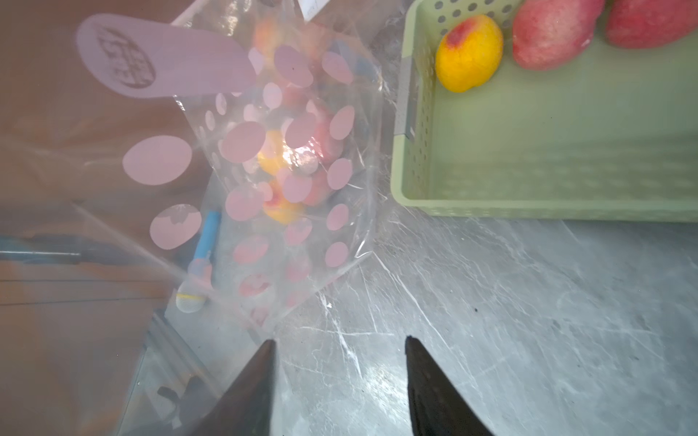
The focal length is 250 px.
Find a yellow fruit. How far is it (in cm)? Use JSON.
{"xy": [471, 47], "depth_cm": 23.8}
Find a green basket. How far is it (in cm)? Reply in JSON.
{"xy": [570, 142], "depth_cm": 22.5}
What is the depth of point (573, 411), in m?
0.194
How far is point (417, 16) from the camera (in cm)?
25.5
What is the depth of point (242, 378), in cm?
7.3
